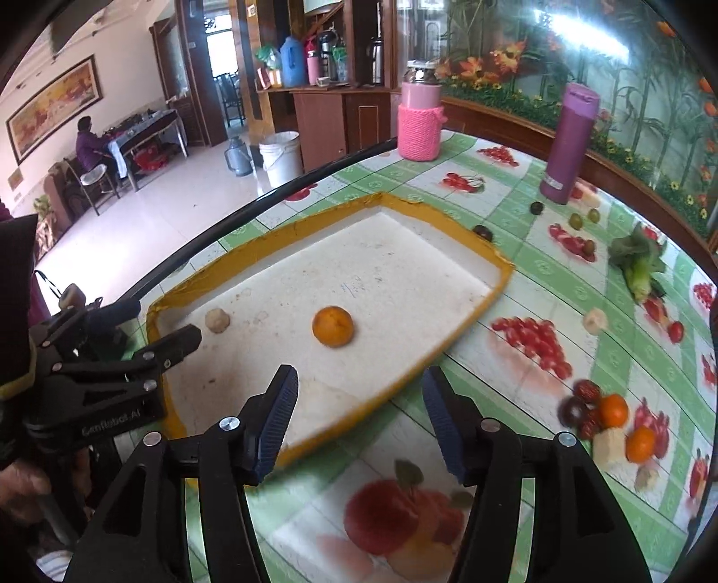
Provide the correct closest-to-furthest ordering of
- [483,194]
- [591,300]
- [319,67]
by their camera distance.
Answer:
[591,300], [483,194], [319,67]

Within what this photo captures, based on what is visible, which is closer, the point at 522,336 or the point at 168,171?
the point at 522,336

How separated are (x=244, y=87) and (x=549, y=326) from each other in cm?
248.0

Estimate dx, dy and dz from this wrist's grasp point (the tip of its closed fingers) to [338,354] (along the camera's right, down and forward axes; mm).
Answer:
(-16, 8, 89)

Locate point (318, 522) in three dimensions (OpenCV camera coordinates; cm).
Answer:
(-2.6, 14.9, 13.8)

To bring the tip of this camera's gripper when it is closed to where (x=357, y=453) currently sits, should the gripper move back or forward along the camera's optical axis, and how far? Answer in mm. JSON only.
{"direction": "forward", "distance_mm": 40}

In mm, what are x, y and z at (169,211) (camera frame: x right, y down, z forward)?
(-1612, -760, 1896)

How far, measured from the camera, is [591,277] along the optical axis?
261mm

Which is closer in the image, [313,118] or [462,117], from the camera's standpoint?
[462,117]

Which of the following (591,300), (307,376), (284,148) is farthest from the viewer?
(284,148)

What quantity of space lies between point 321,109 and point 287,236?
4.666 feet

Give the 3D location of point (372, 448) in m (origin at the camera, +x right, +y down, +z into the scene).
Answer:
(0.011, 0.103, 0.171)

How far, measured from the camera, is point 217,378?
20.4 centimetres

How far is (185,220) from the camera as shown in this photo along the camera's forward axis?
69.11 inches

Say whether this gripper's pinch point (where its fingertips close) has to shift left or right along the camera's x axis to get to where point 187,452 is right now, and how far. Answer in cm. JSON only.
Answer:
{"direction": "left", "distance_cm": 5.4}

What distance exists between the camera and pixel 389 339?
225mm

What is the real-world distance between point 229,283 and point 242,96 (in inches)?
92.64

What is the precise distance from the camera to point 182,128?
8.438 ft

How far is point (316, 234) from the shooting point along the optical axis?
297 mm

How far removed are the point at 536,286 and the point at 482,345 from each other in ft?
0.362

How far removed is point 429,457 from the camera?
0.164 metres

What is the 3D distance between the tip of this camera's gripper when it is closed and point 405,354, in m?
0.095

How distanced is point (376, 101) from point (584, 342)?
144.5 centimetres

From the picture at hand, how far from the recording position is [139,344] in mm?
227

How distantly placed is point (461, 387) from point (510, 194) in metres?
0.342

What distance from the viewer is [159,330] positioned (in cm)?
20.8

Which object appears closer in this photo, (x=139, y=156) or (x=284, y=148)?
(x=284, y=148)
